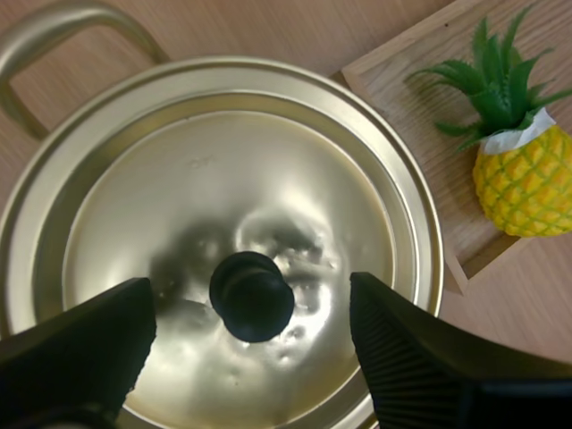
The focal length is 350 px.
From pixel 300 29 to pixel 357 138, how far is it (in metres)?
0.105

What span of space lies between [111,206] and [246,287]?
5.8 centimetres

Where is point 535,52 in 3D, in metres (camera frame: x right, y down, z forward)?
(0.170, -0.113, 0.241)

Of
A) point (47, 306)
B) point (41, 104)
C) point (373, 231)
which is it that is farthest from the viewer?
point (41, 104)

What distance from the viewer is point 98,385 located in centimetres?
8.7

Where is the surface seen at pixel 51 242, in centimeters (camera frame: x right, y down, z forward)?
(-8.1, 1.0, 11.6)

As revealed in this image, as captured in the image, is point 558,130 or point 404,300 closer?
point 404,300

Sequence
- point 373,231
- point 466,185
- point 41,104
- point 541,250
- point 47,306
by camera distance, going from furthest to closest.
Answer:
point 541,250, point 466,185, point 41,104, point 373,231, point 47,306

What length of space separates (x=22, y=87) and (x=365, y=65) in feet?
0.581

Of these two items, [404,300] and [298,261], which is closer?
[404,300]

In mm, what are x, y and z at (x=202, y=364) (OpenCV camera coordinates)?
(-34, 57, 130)

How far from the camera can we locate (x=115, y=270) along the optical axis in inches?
4.83

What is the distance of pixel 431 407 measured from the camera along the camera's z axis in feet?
0.212

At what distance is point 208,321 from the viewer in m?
0.127

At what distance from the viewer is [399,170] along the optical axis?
0.145 metres

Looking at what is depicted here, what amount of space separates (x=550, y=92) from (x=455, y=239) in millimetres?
129

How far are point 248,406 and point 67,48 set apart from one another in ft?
0.631

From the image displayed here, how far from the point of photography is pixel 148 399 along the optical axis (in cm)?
13.0

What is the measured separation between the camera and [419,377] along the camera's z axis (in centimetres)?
6.9

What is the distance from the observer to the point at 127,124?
11.7 cm

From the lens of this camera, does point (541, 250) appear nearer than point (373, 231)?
No

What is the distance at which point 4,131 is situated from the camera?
0.171m

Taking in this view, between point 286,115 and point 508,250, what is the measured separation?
0.186 metres
